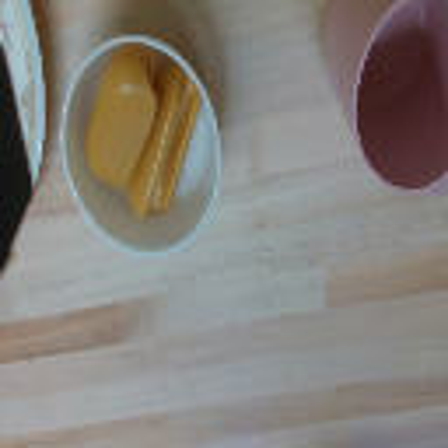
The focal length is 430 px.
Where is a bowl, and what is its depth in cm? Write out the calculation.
Position in the image: (201, 197)
Endpoints: (64, 145), (218, 145)
Apparent size = 218 - 64 = 154 px
True size ≈ 11.1 cm
Distance from the camera = focal length × true size / apparent size = 430 × 11.1 / 154 = 31.0 cm
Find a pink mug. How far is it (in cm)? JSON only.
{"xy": [393, 89], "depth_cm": 32.4}
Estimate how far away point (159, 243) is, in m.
0.328
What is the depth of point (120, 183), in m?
0.323
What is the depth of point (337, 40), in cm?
27.6
